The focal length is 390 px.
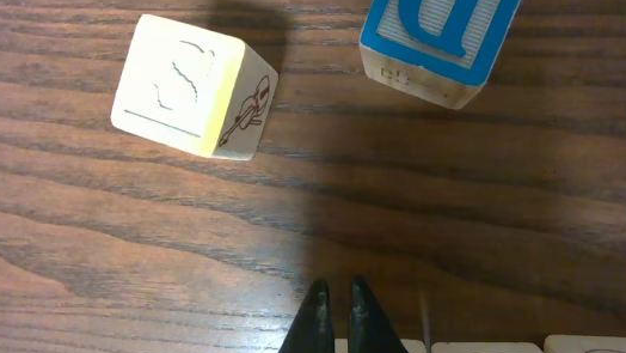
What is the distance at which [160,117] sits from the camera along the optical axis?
9.7 centimetres

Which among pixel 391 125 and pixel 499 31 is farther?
pixel 391 125

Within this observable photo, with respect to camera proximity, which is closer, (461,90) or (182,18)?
(461,90)

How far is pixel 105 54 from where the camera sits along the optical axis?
13.4cm

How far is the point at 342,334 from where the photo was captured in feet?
0.39

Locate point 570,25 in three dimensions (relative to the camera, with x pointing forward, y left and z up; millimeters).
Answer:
(106, -74, 43)

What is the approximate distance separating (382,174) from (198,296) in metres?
0.07

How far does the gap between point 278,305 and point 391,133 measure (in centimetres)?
6.4

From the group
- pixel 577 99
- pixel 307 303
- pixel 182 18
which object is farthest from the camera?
pixel 182 18

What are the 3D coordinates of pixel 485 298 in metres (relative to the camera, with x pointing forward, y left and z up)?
(0.110, -0.050, -0.035)

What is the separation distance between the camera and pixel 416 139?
11.4 cm

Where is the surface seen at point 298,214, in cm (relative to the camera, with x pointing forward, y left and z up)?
(12.1, 0.4, -1.2)

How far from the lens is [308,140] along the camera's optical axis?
121 millimetres

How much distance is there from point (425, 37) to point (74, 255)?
13.2cm

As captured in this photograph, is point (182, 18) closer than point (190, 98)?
No

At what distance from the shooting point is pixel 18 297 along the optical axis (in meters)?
0.14

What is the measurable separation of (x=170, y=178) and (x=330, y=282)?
6.2 cm

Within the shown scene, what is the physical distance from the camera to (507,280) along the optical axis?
4.30 inches

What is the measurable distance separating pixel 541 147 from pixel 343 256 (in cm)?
6.6

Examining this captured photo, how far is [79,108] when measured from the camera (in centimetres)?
13.6

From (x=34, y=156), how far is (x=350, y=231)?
11.5 centimetres

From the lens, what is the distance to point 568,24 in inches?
4.19

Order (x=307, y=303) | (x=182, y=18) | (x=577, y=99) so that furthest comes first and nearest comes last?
(x=182, y=18) → (x=577, y=99) → (x=307, y=303)
